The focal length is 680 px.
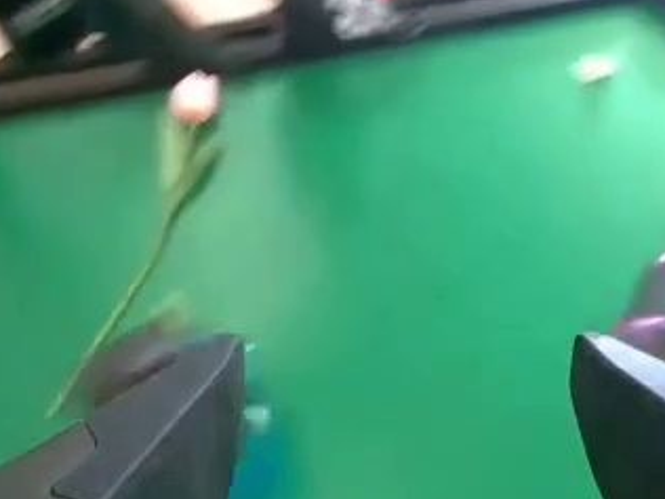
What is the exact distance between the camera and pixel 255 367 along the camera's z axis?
1.550 feet

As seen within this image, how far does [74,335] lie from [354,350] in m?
0.204

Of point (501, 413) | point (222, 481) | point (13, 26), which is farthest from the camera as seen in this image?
point (501, 413)

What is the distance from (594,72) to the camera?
63.3 centimetres

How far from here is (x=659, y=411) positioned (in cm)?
7.8

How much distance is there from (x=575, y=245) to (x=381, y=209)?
15.4 cm

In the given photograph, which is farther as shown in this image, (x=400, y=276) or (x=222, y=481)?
(x=400, y=276)

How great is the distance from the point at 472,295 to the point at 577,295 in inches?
3.00

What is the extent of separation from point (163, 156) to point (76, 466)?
56.9 centimetres

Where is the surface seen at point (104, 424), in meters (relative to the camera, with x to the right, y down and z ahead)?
(-0.025, 0.019, 0.074)

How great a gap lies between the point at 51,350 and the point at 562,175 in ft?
1.379

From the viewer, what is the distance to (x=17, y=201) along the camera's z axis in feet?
1.946

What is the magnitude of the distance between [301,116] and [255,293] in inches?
7.81

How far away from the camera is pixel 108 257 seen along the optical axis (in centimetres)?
54.6

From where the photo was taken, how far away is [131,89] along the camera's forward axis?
670mm

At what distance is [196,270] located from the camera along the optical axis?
1.736ft

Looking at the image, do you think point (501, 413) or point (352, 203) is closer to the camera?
point (501, 413)

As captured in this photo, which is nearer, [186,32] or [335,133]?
[186,32]

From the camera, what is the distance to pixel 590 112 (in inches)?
23.80

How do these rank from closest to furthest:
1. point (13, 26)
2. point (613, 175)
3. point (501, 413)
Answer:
1. point (13, 26)
2. point (501, 413)
3. point (613, 175)

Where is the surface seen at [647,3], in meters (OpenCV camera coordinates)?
(0.332, -0.259, 0.699)

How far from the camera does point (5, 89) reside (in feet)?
2.199

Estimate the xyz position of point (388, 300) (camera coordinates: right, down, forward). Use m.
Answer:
(0.041, 0.037, 0.498)
